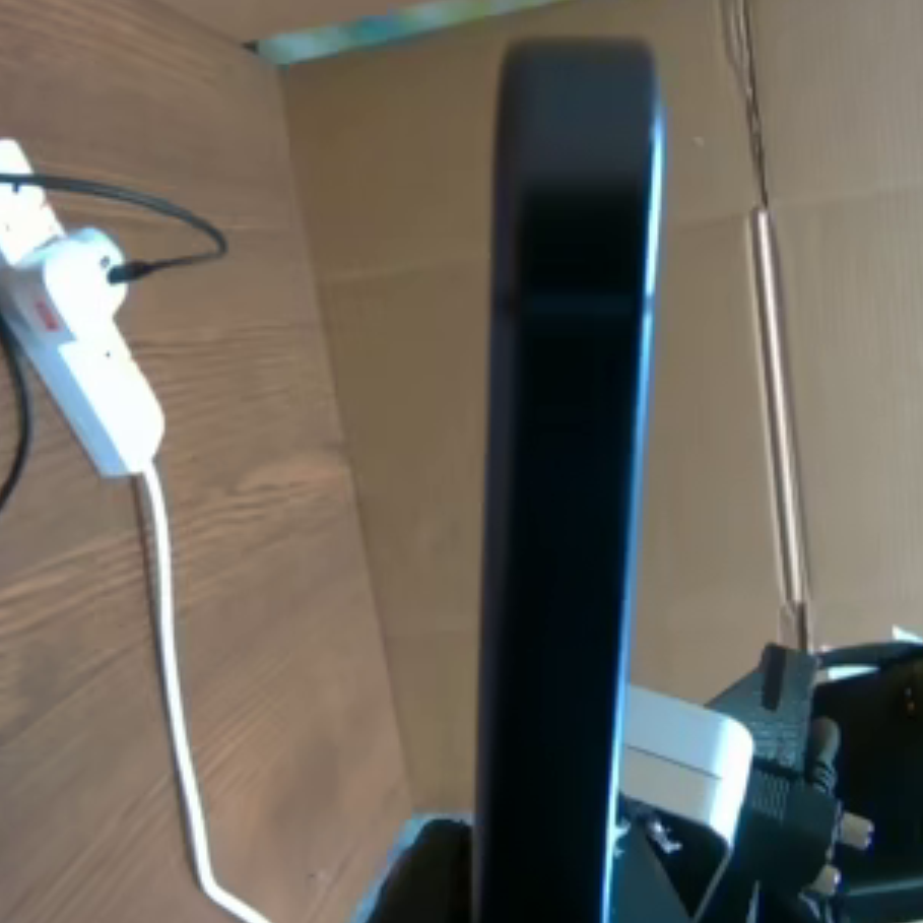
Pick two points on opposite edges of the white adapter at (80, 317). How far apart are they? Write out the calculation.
True size: about 18.3 cm
Edges: (0, 184), (157, 445)
Size in the image = sqrt((157 - 0)^2 + (445 - 184)^2) = 305 px
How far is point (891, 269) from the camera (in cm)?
89.8
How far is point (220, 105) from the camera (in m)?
0.853
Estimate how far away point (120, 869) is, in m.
0.607
